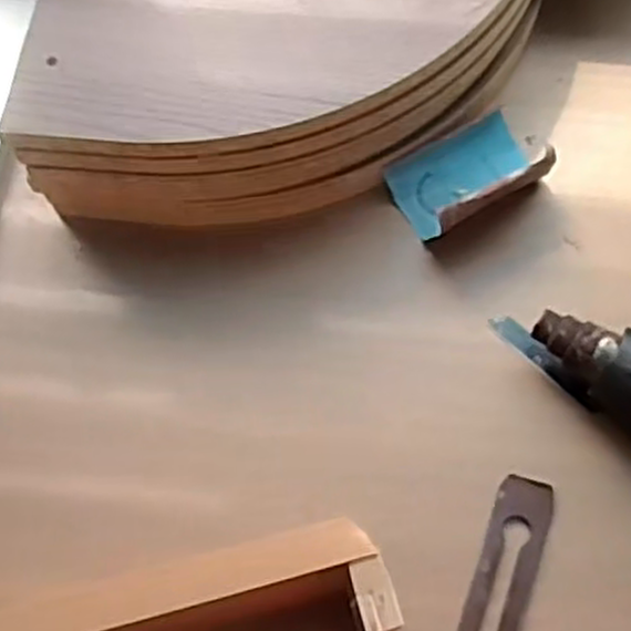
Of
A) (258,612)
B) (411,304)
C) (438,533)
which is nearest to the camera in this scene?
(258,612)

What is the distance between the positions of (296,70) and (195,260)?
6.57 inches

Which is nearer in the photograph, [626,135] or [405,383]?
[405,383]

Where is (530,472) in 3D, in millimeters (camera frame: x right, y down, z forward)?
(147, 107, 589)

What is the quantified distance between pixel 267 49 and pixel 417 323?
0.226 metres

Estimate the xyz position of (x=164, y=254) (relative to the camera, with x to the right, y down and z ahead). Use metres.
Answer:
(-0.118, -0.048, 0.673)

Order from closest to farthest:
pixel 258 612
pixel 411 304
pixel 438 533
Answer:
pixel 258 612 → pixel 438 533 → pixel 411 304

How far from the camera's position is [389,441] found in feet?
1.983

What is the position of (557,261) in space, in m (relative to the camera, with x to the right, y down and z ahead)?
(0.186, -0.041, 0.657)

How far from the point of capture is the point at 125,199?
620mm

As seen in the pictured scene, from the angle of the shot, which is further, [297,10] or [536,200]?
[536,200]

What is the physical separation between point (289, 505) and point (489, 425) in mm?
149

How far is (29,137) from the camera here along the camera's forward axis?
1.910 feet

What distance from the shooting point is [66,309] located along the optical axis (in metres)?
0.643

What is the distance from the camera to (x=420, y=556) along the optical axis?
57.4 cm

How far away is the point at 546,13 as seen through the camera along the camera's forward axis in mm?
749

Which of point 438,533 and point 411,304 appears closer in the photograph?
point 438,533

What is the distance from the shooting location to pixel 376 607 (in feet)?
1.363

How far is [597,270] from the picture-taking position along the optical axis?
656mm

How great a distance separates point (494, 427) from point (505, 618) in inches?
4.89

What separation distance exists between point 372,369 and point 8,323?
270 millimetres

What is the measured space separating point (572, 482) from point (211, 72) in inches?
14.82

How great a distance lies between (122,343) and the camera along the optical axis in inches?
25.00
